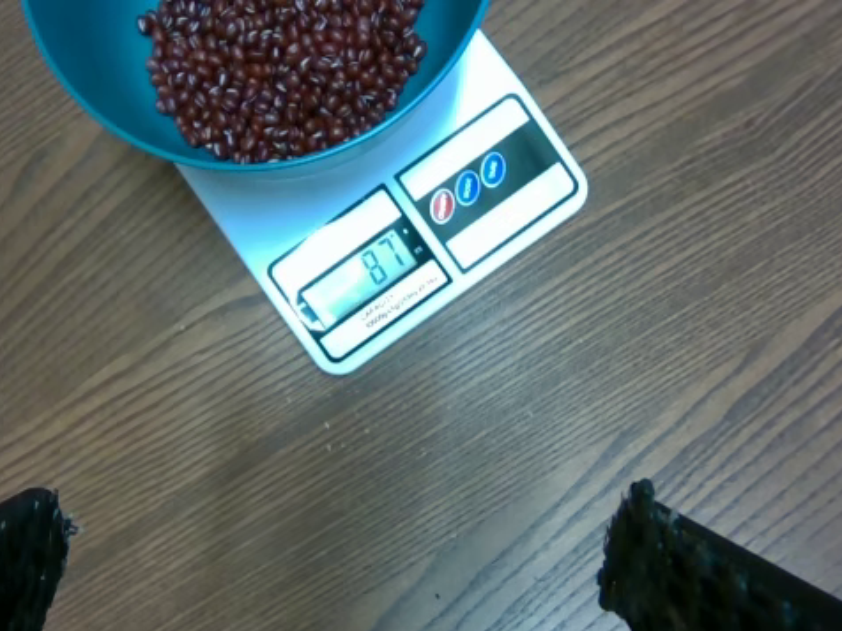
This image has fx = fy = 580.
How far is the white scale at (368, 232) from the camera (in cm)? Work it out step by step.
True size: about 15.1 cm
Edges: (255, 276), (524, 89)
Size in the image = sqrt((524 - 255)^2 + (276 - 89)^2) = 328 px
Depth = focal length * true size / size in the image = 580 * 15.1 / 328 = 26.7 cm
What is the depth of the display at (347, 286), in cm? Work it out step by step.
True size: about 5.2 cm
Edges: (314, 310), (405, 246)
Size in the image = sqrt((405 - 314)^2 + (310 - 246)^2) = 111 px
Depth = focal length * true size / size in the image = 580 * 5.2 / 111 = 27.2 cm
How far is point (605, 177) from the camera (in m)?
0.280
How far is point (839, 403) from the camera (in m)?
0.267
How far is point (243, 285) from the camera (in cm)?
28.9
